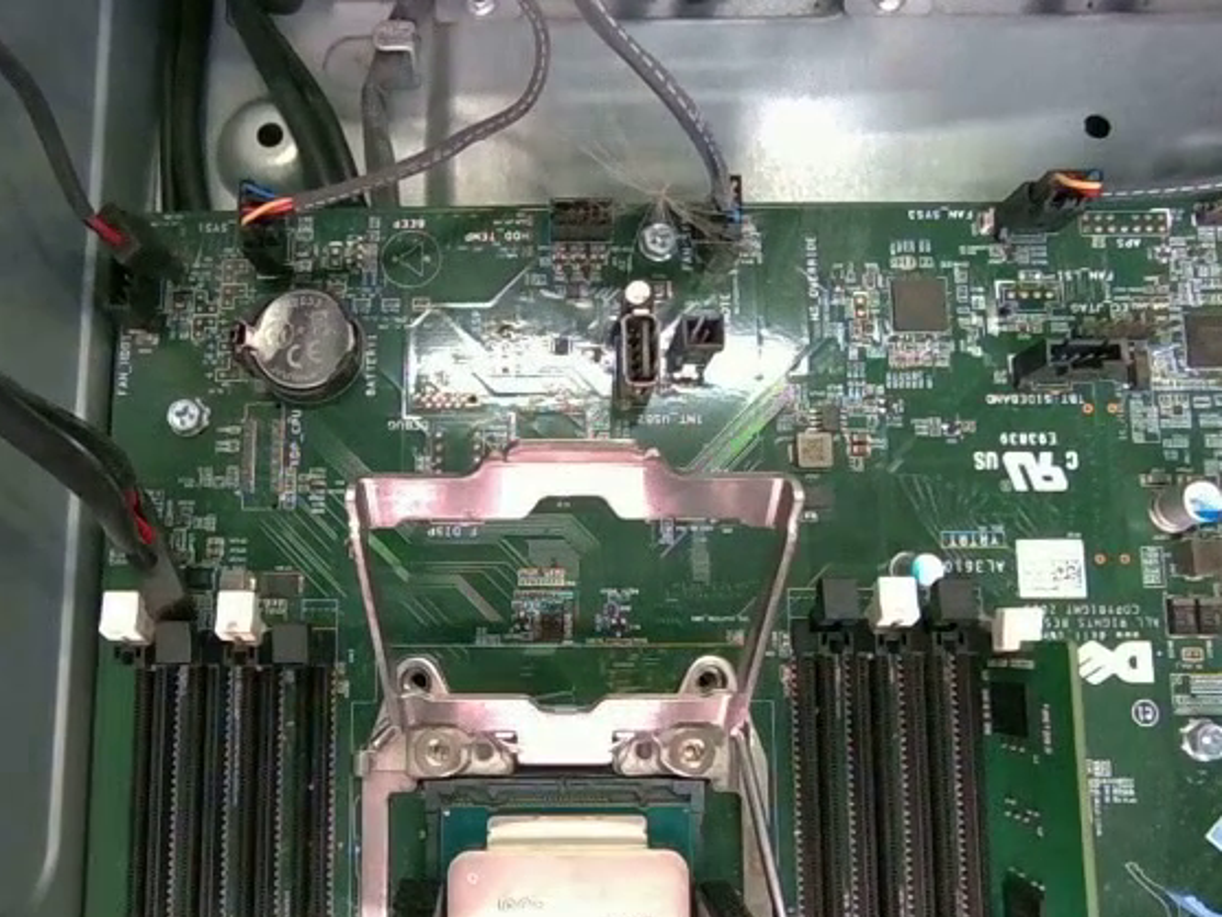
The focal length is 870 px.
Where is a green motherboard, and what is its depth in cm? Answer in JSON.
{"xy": [867, 345], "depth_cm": 17.3}
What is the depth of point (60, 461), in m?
0.12
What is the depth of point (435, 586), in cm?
16.8
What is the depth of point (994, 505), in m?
0.17
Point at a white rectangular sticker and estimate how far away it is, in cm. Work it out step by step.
Location: (1049, 560)
Opposite edges: (1016, 568), (1084, 568)
Apparent size = 1084 − 1016 = 68 px
Physical size ≈ 1.3 cm
Depth = focal length × physical size / apparent size = 870 × 1.3 / 68 = 16.6 cm
